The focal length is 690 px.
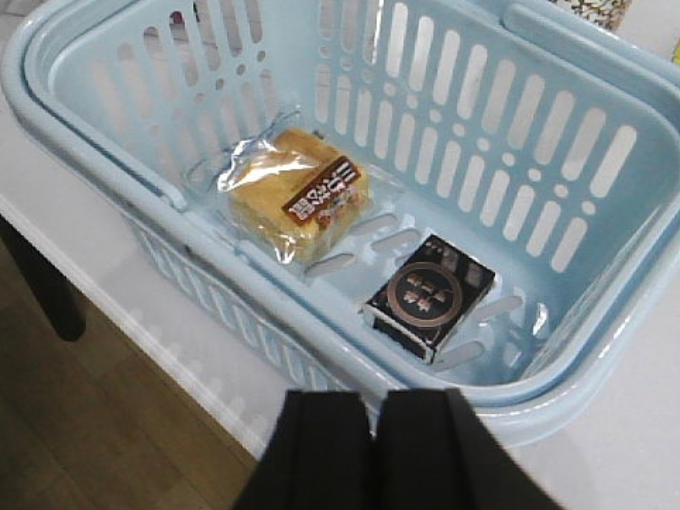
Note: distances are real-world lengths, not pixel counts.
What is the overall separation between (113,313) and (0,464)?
2.849 ft

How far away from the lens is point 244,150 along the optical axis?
513mm

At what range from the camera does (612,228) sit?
1.297 feet

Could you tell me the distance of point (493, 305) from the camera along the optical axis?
0.47 metres

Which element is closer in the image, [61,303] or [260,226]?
[260,226]

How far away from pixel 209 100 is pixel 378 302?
0.17 meters

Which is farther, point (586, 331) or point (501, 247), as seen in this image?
point (501, 247)

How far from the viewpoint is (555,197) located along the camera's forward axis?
423mm

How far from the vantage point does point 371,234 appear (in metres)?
0.50

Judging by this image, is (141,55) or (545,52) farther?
(141,55)

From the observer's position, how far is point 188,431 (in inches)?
47.45

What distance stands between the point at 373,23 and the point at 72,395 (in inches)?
40.17

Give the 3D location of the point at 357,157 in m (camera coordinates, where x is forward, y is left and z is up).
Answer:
(0.532, -0.014, 0.075)

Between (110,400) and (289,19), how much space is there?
94.9 cm

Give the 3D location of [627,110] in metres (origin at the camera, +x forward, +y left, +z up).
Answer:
(0.355, -0.148, 0.074)

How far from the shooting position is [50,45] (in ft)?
1.15

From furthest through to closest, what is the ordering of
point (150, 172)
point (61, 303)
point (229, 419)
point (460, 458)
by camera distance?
1. point (61, 303)
2. point (229, 419)
3. point (150, 172)
4. point (460, 458)

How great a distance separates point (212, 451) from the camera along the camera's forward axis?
1.19 m

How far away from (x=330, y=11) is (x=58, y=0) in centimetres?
17.0

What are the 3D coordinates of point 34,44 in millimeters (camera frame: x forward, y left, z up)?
(344, 148, 102)

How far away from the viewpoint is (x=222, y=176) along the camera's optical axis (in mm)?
509

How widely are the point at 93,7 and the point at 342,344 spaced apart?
232mm

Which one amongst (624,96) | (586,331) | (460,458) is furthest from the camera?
(624,96)
